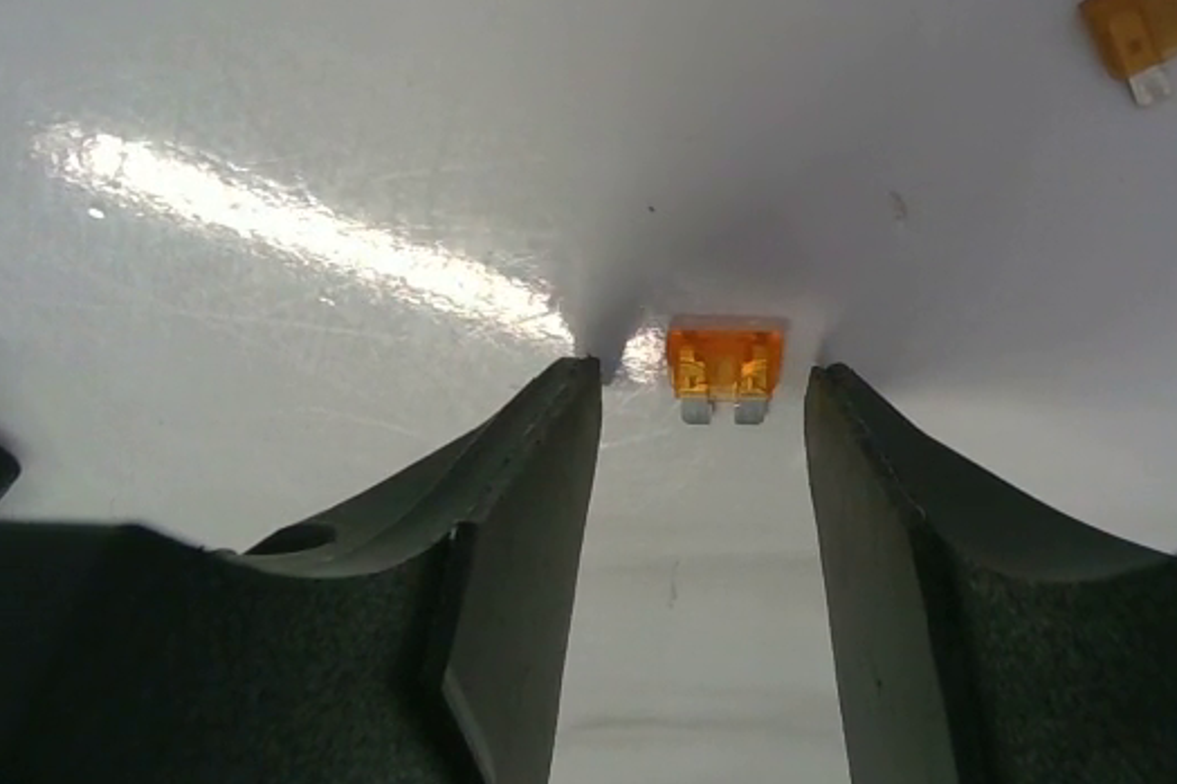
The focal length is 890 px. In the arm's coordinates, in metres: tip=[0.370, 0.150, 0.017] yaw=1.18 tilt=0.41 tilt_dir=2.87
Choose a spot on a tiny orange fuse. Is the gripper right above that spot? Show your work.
Tiny orange fuse: pixel (724, 358)
Spot straight below the gripper: (685, 379)
Gap right in the image ≈ 0.007 m
Gap up in the image ≈ 0.004 m
Image right, in the arm's axes = (cos(yaw), sin(yaw)) = (cos(1.18), sin(1.18)) = (0.381, 0.925)
Image up, in the arm's axes = (-sin(yaw), cos(yaw)) = (-0.925, 0.381)
Move = gap right × image right + gap up × image up = 0.007 × (0.381, 0.925) + 0.004 × (-0.925, 0.381) = (-0.001, 0.008) m
New position = tip + move = (0.370, 0.150) + (-0.001, 0.008) = (0.369, 0.158) m
Length of the move = √((-0.001)² + 0.008²) = 0.008 m
Lined up (within 0.02 m)? 0.008 < 0.02, so yes
